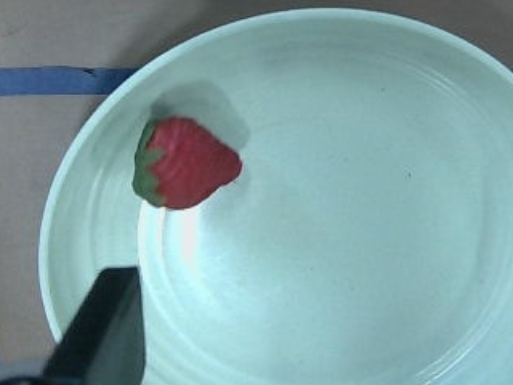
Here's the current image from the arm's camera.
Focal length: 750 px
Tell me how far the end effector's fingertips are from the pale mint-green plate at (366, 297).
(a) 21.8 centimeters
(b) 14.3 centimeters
b
